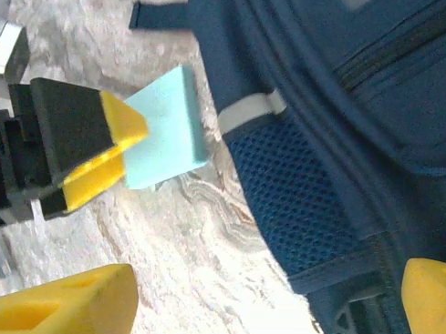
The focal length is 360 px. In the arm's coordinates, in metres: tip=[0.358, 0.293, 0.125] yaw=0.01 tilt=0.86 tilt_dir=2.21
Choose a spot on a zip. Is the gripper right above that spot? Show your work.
Zip: pixel (429, 27)
Spot straight below the gripper: (340, 261)
Offset right in the picture ~ 0.040 m
Offset up in the picture ~ 0.076 m
Picture right, in the arm's axes = (cos(yaw), sin(yaw)) = (cos(0.01), sin(0.01)) = (1.000, 0.010)
Picture up, in the arm's axes = (-sin(yaw), cos(yaw)) = (-0.010, 1.000)
Move = offset right * picture right + offset up * picture up = 0.040 * (1.000, 0.010) + 0.076 * (-0.010, 1.000) = (0.039, 0.076) m
Goal = tip + move = (0.358, 0.293) + (0.039, 0.076) = (0.397, 0.369) m
Length of the move = sqrt(0.039**2 + 0.076**2) = 0.085 m
Lined up (within 0.02 m)? 0.085 >= 0.02, so no
